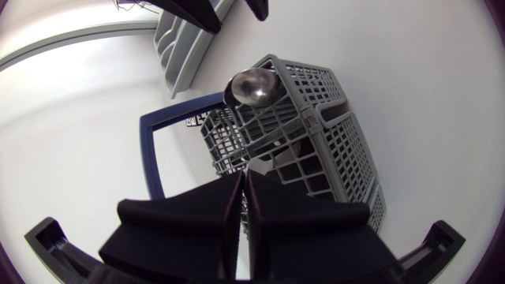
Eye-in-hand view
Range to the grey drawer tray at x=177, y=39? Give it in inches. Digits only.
15.3
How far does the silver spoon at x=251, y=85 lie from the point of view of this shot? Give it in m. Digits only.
0.120
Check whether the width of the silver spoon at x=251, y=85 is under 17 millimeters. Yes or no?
no
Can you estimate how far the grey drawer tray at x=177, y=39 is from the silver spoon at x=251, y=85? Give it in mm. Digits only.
375
